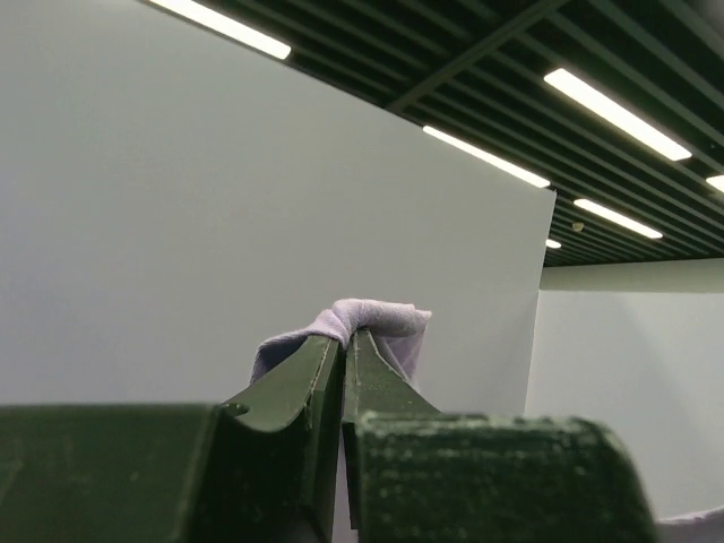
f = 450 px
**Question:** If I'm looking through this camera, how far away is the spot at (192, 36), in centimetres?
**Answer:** 65 centimetres

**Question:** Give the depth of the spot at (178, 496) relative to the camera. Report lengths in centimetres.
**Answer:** 3 centimetres

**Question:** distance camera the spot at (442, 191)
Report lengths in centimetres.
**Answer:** 91 centimetres

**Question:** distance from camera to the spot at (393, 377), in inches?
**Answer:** 4 inches

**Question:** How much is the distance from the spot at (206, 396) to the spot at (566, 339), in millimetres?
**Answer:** 824 millimetres

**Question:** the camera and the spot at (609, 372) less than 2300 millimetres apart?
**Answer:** yes

